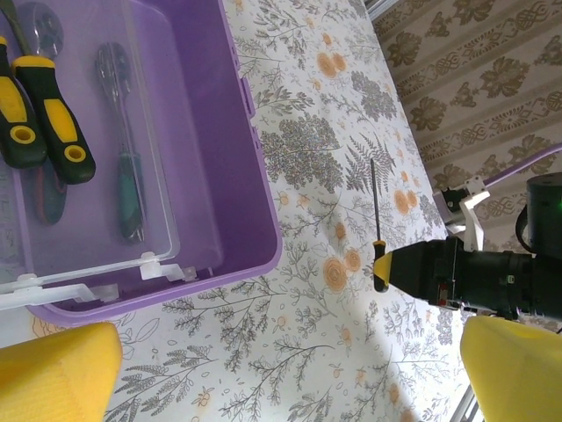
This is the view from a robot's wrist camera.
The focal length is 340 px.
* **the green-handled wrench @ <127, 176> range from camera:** 0.239m.
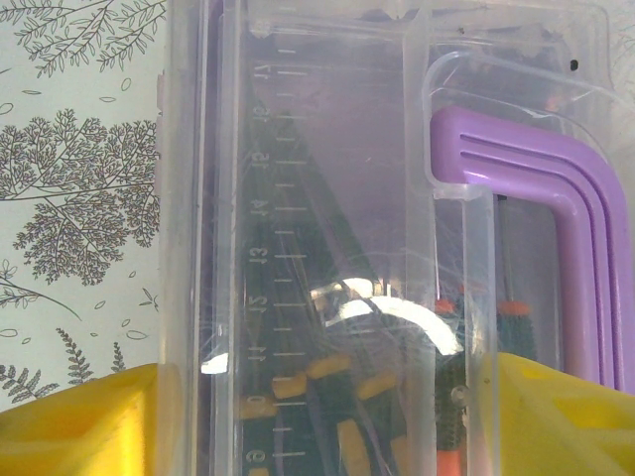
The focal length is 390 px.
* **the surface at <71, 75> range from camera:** 0.199m.
